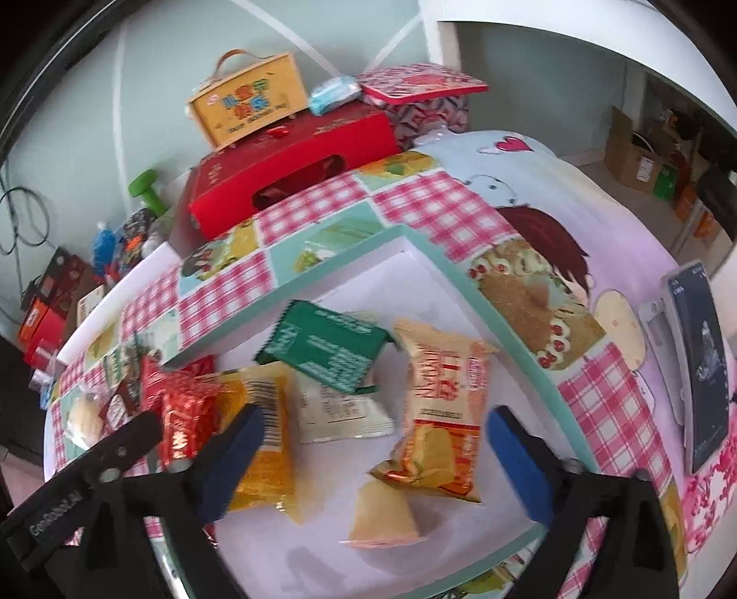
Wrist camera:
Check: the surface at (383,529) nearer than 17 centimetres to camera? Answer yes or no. yes
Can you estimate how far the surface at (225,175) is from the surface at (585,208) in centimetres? 48.4
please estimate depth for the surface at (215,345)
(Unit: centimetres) 22.4
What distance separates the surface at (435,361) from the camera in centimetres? 14.4
